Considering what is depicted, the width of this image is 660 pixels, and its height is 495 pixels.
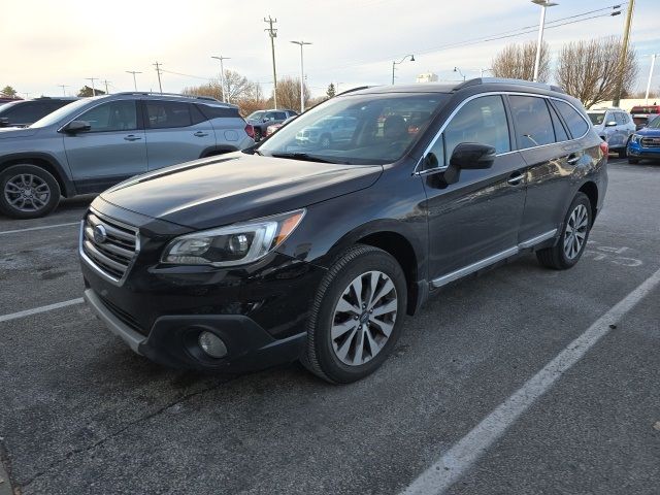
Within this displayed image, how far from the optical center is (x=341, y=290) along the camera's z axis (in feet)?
8.67

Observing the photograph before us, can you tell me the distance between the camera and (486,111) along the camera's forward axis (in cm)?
376

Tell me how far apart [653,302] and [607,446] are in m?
2.32

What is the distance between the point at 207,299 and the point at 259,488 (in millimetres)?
848

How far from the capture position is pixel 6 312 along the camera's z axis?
3.85 m

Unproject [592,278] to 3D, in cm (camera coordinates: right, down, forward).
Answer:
(251, 30, 481)

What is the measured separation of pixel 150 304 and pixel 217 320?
0.35 metres

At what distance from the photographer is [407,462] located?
2.29m

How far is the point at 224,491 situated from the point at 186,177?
1.89 metres

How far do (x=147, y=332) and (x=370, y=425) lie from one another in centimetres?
121

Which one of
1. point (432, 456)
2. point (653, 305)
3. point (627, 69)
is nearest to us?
point (432, 456)

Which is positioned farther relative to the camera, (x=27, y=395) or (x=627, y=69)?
(x=627, y=69)

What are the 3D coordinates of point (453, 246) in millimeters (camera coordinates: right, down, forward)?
(824, -3, 3357)

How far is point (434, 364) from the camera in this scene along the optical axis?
3.17 m

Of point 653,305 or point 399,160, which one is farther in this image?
point 653,305

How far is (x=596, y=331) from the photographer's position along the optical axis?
365 cm

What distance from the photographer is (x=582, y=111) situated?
16.7 feet

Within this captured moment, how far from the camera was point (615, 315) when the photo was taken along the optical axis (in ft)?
13.0

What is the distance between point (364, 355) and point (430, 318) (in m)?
1.12

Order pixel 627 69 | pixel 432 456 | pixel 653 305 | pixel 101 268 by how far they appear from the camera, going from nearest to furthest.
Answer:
pixel 432 456 < pixel 101 268 < pixel 653 305 < pixel 627 69

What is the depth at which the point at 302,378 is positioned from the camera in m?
2.96

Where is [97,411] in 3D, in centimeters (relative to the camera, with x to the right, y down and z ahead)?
(-121, 86, 262)

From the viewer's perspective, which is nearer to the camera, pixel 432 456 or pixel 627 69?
pixel 432 456
